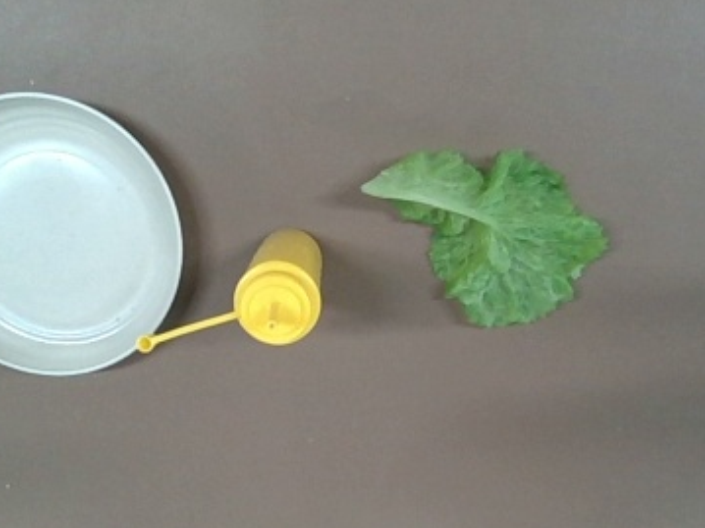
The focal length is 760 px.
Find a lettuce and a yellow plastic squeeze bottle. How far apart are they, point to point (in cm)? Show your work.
Lettuce: pixel (515, 244), depth ≈ 52.7 cm
Yellow plastic squeeze bottle: pixel (279, 289), depth ≈ 40.7 cm
Offset in the image plane ≈ 15.6 cm
Depth offset = 52.7 − 40.7 = 12.0 cm
Distance = √(offset in the image plane² + depth offset²) = √(15.6² + 12.0²) = 19.7 cm
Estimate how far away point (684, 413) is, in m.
0.579
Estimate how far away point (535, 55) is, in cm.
51.1
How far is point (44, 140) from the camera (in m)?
0.526
